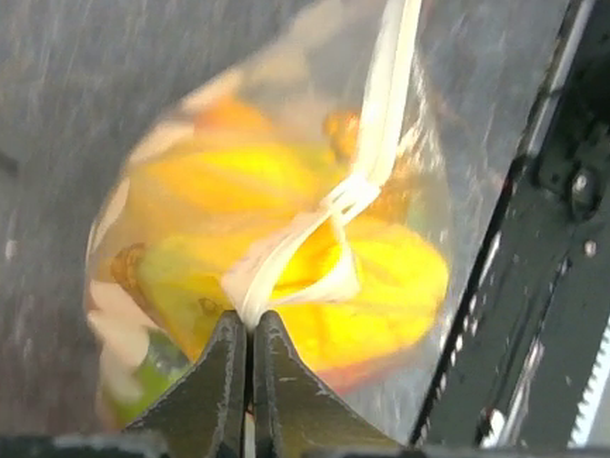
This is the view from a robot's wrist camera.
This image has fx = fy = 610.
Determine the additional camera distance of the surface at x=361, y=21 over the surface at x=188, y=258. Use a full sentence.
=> Along the viewing axis, the surface at x=361, y=21 lies beyond the surface at x=188, y=258 by 4.9 cm.
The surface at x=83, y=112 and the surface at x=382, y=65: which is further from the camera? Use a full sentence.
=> When the surface at x=83, y=112 and the surface at x=382, y=65 are compared by camera distance, the farther is the surface at x=83, y=112.
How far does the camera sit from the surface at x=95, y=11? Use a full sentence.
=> From where the picture was taken, the surface at x=95, y=11 is about 47.1 cm away.
